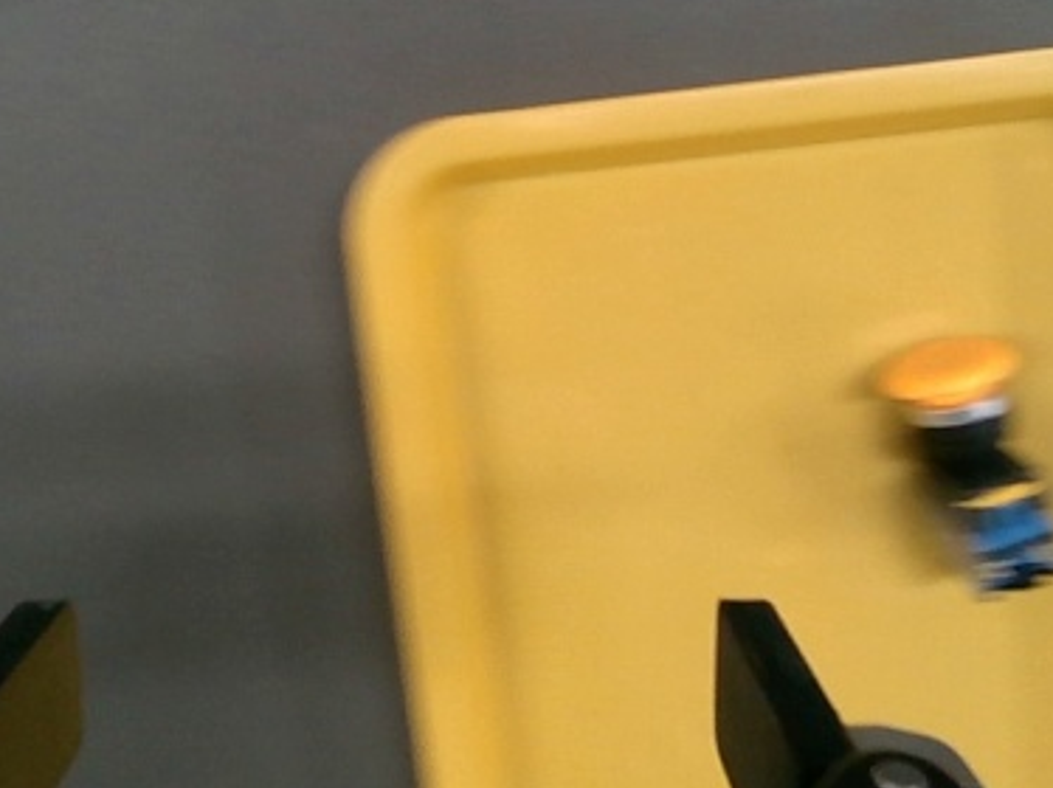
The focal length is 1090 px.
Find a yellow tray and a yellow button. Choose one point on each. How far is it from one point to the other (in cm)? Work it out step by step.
Yellow tray: pixel (629, 305), depth ≈ 37.4 cm
Yellow button: pixel (961, 370), depth ≈ 34.8 cm
Difference across the image ≈ 10.5 cm
Depth difference = 37.4 - 34.8 = 2.6 cm
Total distance = √(difference across the image² + depth difference²) = √(10.5² + 2.6²) = 10.8 cm
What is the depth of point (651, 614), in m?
0.392
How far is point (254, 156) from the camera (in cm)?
37.3
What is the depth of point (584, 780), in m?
0.403
